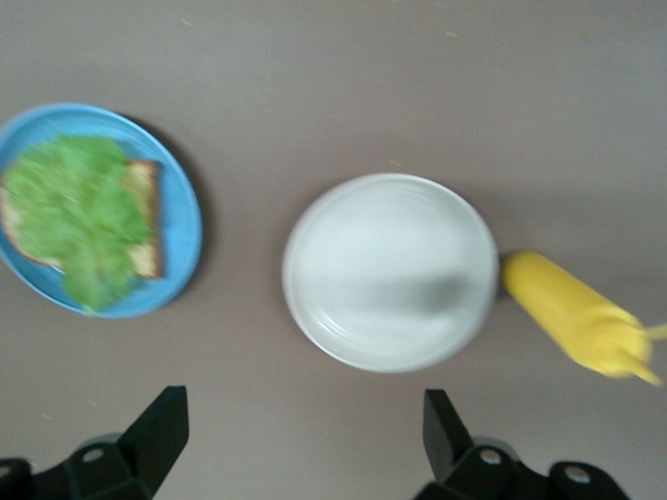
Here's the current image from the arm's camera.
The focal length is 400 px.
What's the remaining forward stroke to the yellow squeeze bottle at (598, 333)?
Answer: 4 in
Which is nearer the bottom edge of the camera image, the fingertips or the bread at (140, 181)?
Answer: The fingertips
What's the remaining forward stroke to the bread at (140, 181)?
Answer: 8 in
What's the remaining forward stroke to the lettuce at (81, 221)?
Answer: 8 in
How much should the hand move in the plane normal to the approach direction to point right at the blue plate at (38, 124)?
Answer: Left by 10 in and up by 6 in
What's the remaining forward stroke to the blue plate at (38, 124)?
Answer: 9 in
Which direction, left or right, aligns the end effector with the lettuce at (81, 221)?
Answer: Left
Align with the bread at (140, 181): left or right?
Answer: Left
